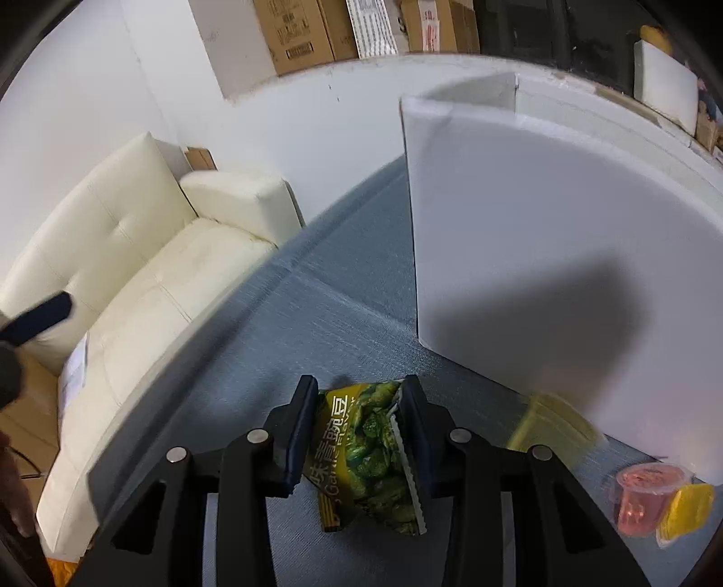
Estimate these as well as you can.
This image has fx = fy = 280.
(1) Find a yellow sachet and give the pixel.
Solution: column 554, row 427
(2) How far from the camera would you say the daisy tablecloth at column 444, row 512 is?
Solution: Daisy tablecloth not found
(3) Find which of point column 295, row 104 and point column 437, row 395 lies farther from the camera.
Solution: Point column 295, row 104
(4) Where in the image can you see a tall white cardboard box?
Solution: column 533, row 253
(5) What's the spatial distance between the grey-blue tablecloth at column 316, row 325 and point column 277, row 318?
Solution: 1.2 in
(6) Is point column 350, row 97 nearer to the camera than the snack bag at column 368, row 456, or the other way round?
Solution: The snack bag at column 368, row 456
